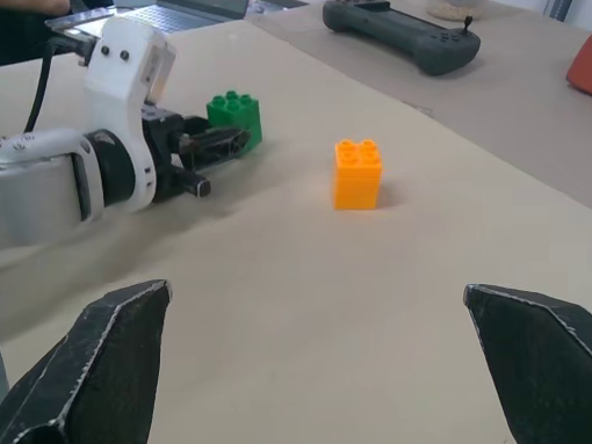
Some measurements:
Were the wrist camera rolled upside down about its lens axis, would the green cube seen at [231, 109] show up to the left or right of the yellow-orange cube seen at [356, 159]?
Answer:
Right.
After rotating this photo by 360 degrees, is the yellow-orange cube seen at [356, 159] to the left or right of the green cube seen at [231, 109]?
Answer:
Right.
